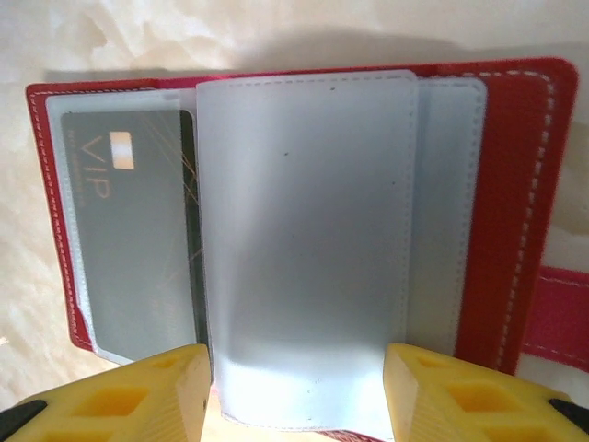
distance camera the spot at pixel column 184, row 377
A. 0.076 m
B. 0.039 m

A. 0.076 m

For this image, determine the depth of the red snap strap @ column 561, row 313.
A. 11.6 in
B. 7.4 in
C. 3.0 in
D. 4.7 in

C. 3.0 in

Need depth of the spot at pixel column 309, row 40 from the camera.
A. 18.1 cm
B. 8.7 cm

B. 8.7 cm

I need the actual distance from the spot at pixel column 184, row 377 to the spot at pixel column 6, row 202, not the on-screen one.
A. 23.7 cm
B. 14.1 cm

B. 14.1 cm

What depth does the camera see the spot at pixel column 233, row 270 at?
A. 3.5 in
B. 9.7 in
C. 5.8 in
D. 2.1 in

A. 3.5 in

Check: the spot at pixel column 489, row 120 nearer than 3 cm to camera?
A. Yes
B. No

B. No

